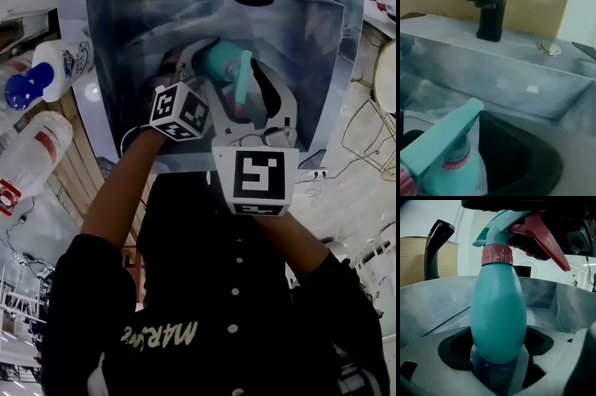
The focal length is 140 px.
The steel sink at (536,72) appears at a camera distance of 0.254 m.
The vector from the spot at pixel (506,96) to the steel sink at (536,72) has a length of 0.087 m.
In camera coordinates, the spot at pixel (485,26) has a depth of 0.237 m.
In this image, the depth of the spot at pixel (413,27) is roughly 0.239 m.
